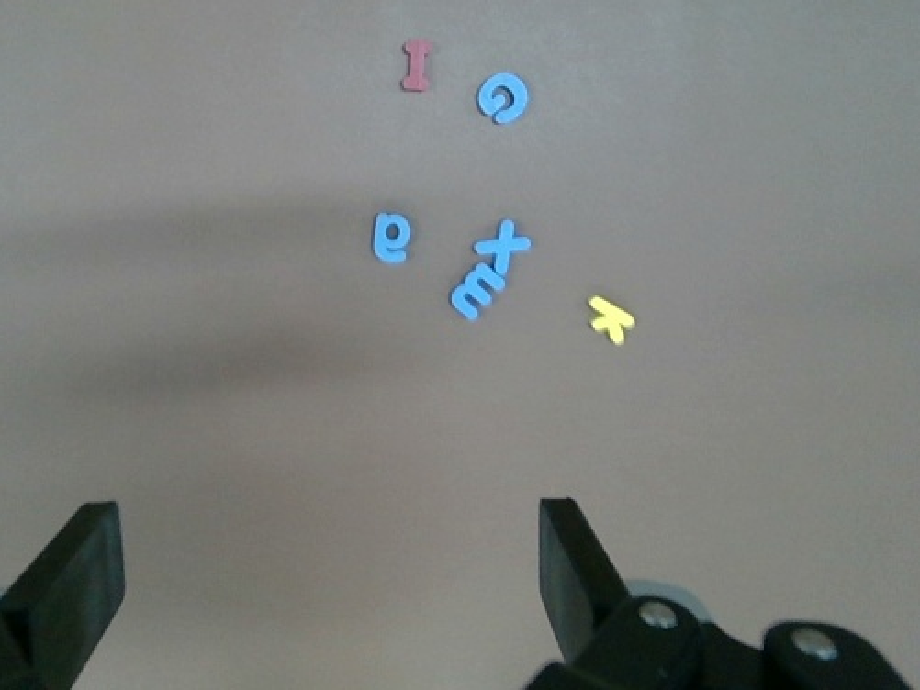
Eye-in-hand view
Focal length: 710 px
Current distance from fingertips to the blue letter seen at <388, 248> in inches? Roughly is fine.
=> 13 inches
